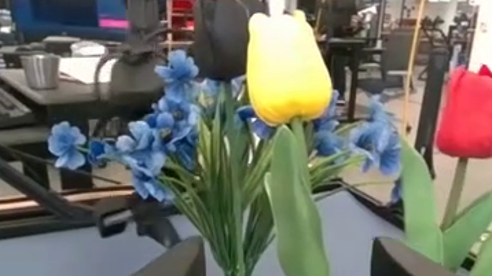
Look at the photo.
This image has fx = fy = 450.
Input: The upright yellow tulip @ (287, 63) within 23 cm of the fingers' ends? (yes/no)
Output: yes
